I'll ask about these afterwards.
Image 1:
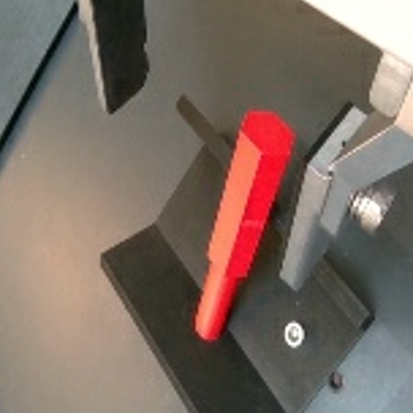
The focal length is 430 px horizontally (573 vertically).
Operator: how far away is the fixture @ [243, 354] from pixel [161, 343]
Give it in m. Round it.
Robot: Around 0.05 m, point to point.
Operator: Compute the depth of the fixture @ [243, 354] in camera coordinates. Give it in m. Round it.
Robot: Maybe 0.23 m.
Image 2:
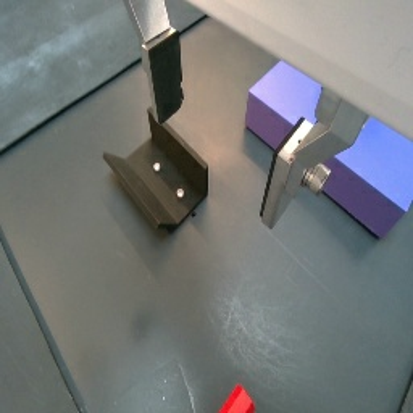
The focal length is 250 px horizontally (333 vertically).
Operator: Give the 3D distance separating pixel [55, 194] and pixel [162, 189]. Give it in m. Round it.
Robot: I'd say 0.15 m.
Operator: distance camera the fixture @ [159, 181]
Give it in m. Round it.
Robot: I'd estimate 0.36 m.
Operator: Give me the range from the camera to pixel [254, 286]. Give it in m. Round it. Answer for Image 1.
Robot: The camera is 0.23 m from pixel [254, 286].
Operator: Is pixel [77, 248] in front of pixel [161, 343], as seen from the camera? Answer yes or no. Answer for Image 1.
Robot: No.
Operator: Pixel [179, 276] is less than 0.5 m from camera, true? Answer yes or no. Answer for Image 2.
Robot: Yes.
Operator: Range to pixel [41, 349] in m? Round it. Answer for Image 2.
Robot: It's about 0.26 m away.
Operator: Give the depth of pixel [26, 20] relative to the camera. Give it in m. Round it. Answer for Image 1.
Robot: I'd estimate 0.32 m.
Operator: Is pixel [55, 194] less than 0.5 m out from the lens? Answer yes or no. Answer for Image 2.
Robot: Yes.
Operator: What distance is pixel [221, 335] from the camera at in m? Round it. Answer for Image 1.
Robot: About 0.23 m.
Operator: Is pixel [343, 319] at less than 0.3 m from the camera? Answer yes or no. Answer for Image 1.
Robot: Yes.
